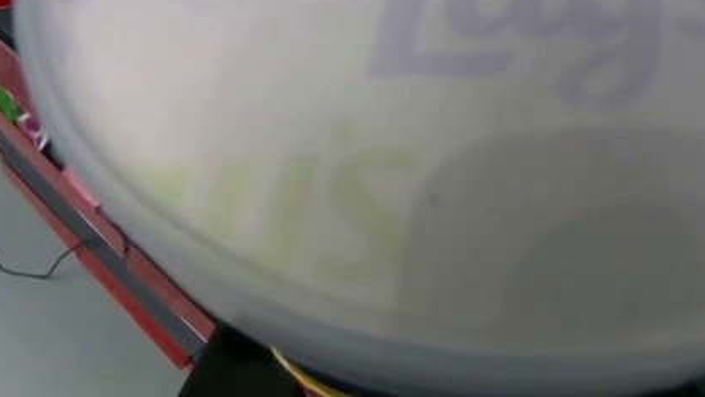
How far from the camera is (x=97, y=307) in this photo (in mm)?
1288

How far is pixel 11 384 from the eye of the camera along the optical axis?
1.210 metres

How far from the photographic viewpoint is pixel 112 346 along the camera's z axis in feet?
4.025

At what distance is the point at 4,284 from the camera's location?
4.441 ft

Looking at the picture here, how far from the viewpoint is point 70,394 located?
1180mm

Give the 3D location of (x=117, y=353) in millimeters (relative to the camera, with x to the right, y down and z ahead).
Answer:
(-511, 339, 1215)

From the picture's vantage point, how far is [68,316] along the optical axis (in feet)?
4.221

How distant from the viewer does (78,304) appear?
1301mm

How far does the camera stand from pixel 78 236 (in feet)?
4.397

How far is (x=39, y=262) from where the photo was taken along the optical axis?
1374mm
